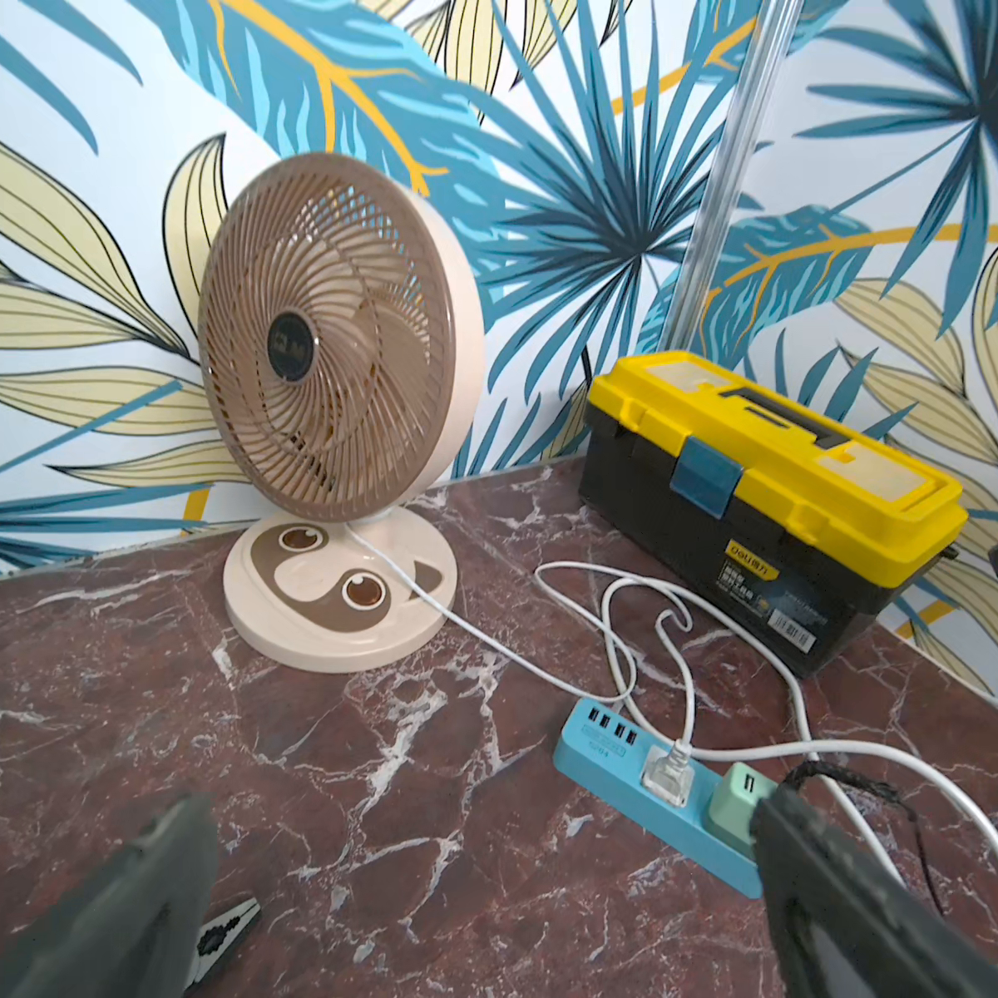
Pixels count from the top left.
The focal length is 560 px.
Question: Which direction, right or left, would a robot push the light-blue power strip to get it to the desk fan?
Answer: left

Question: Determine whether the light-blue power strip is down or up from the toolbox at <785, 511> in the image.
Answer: down

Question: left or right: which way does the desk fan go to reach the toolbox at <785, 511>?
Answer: right

